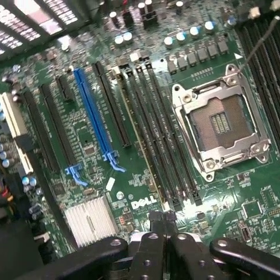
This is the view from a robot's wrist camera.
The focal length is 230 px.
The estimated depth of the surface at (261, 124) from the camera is 220 millimetres.
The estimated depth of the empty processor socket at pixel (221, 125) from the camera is 224 millimetres.
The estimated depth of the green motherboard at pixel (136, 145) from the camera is 236 millimetres.
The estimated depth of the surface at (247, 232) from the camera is 220 millimetres.
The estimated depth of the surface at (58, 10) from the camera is 204 millimetres.
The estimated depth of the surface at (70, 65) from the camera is 243 millimetres.
